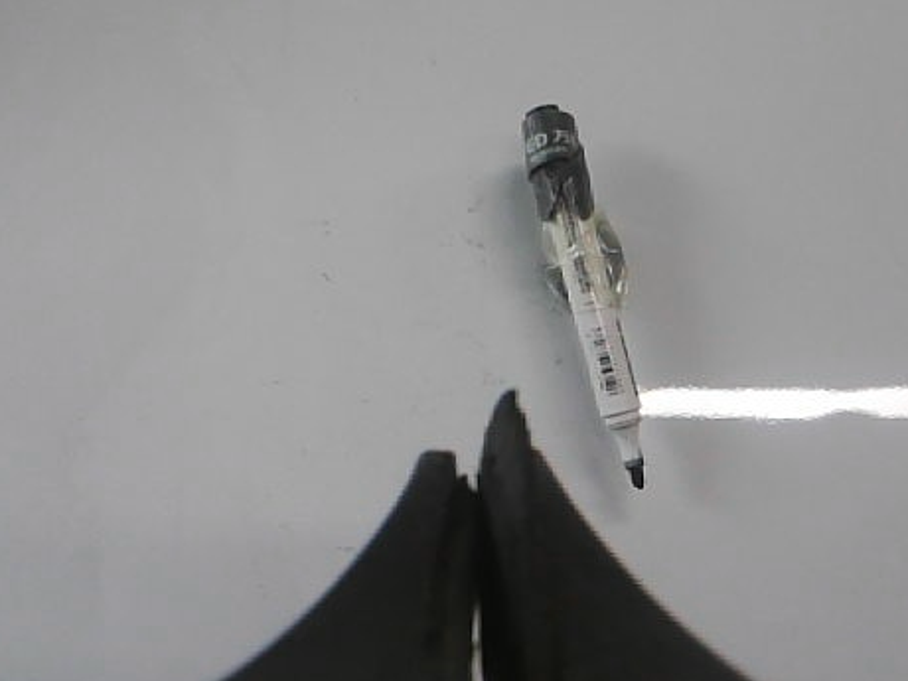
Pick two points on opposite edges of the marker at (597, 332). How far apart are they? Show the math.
Real span ≈ 12.9 cm
Endpoints: (552, 105), (625, 467)
Span in the image = √((625 - 552)² + (467 - 105)²) = 369 px
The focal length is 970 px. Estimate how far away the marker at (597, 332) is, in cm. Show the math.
Distance = focal length · real span / span in the image = 970 · 12.9 / 369 = 33.9 cm
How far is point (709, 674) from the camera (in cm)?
7.4
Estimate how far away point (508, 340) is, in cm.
36.1
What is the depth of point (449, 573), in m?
0.09
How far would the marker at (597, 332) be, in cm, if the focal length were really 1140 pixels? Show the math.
Distance = focal length · real span / span in the image = 1140 · 12.9 / 369 = 39.9 cm
